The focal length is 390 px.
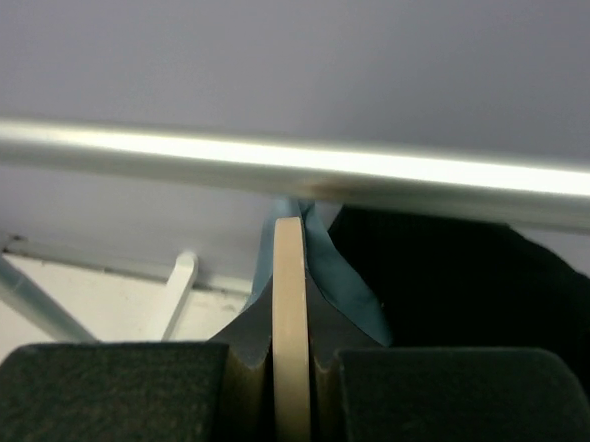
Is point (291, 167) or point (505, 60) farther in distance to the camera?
point (505, 60)

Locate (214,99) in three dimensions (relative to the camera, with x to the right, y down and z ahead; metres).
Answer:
(-0.070, -0.106, 0.343)

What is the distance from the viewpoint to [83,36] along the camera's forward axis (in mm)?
327

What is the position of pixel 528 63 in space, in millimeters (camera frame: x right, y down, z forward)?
(151, -102, 251)

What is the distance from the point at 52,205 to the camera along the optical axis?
1.846ft

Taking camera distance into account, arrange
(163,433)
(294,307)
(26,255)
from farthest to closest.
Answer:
1. (26,255)
2. (294,307)
3. (163,433)

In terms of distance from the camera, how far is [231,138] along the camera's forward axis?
0.406ft

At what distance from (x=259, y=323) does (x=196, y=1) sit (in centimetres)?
26.6

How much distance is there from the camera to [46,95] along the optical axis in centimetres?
39.2

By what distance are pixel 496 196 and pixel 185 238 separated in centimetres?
48.2

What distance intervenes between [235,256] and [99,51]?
0.296 m

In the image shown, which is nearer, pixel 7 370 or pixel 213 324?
pixel 7 370

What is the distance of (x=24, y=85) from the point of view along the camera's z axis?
1.280 feet

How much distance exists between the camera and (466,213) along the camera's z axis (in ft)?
0.364

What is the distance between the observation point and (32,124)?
141mm

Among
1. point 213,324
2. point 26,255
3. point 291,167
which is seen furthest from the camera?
point 26,255

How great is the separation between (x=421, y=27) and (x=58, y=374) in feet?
0.913

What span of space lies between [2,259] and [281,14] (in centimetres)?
25.9

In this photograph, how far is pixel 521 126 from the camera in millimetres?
286

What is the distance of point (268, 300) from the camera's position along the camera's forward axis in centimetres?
10.6

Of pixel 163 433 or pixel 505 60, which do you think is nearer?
pixel 163 433

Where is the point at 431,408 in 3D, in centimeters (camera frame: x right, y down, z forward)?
(1.1, 1.5, 3.1)

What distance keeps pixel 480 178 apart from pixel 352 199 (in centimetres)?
3.5
